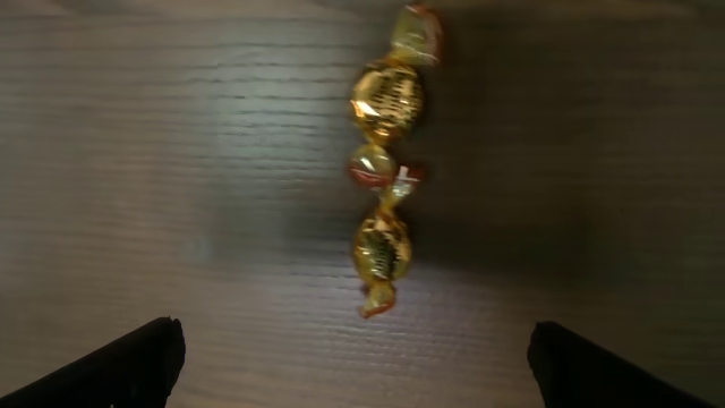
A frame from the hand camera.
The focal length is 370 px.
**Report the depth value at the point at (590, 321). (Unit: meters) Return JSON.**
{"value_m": 0.14}

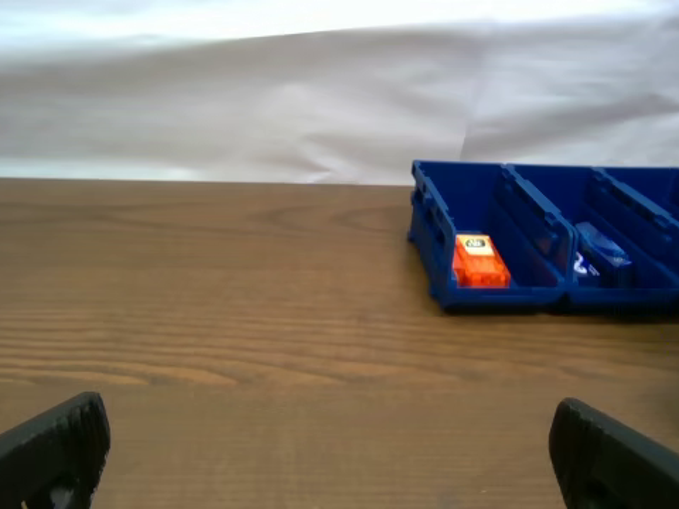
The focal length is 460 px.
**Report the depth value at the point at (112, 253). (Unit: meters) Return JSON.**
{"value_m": 0.46}

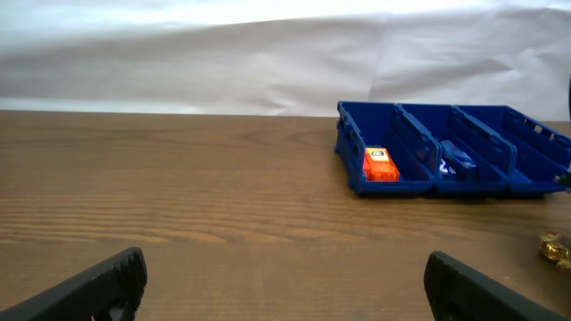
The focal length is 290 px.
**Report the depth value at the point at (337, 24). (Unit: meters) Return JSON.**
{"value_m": 0.53}

